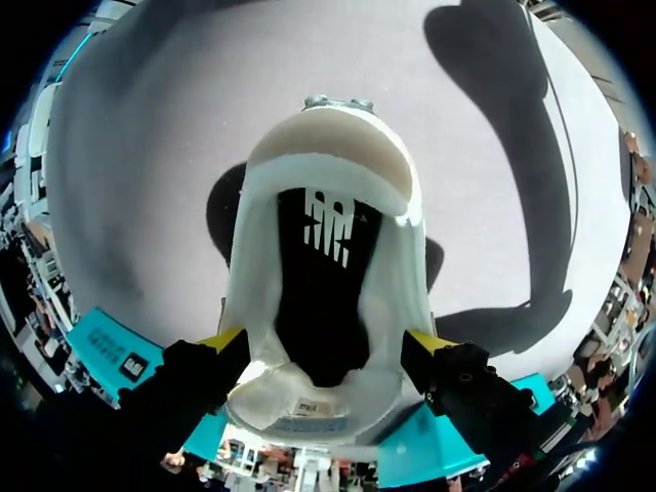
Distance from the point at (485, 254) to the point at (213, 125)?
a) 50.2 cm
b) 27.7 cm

b

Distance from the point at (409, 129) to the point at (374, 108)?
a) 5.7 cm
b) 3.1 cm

b

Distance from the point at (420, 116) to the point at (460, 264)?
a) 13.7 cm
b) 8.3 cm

a

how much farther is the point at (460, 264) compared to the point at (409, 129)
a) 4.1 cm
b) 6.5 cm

a

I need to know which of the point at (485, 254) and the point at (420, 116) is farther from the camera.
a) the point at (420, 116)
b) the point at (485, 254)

b

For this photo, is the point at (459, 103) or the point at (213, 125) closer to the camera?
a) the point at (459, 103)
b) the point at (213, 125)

a

